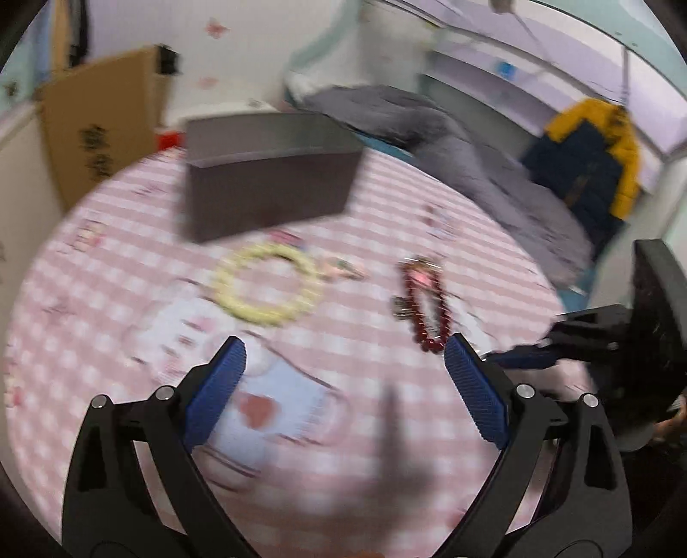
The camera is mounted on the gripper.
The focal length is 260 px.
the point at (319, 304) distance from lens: 17.7cm
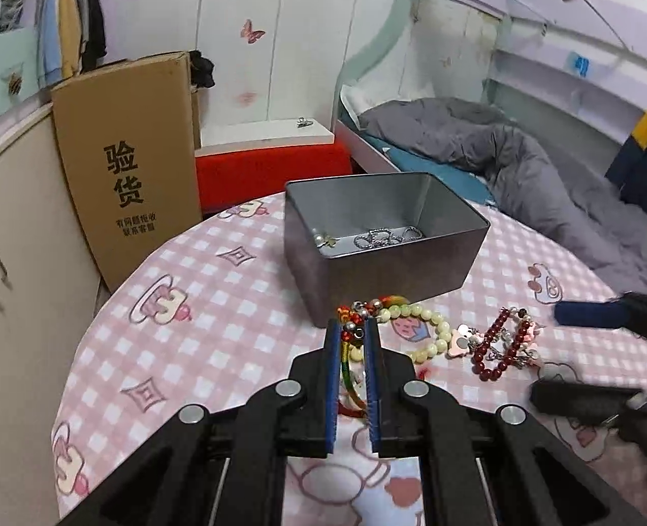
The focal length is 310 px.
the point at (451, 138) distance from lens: 116.7cm
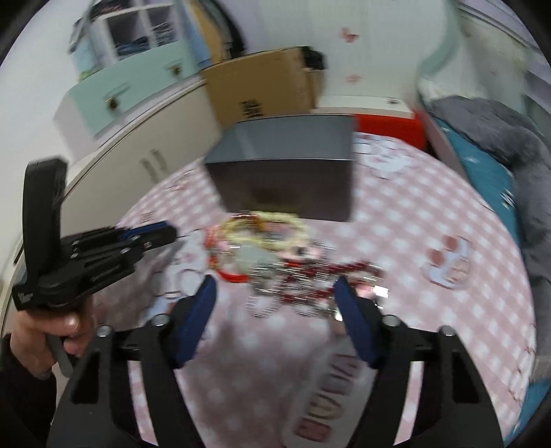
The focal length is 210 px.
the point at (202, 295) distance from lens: 9.0cm
